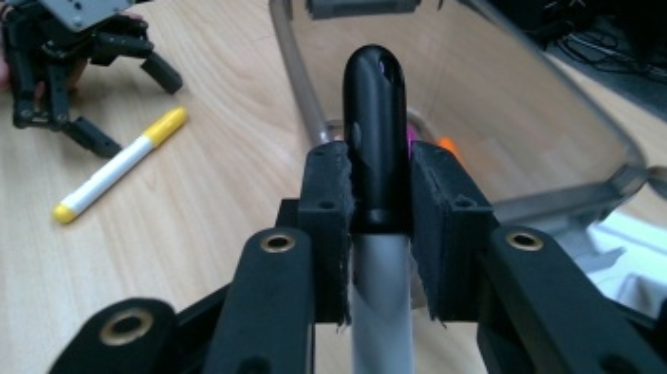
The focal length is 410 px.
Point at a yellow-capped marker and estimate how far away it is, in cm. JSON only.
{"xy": [168, 122], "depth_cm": 36.3}
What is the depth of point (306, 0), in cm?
32.2
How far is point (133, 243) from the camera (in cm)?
29.4
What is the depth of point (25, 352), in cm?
24.0
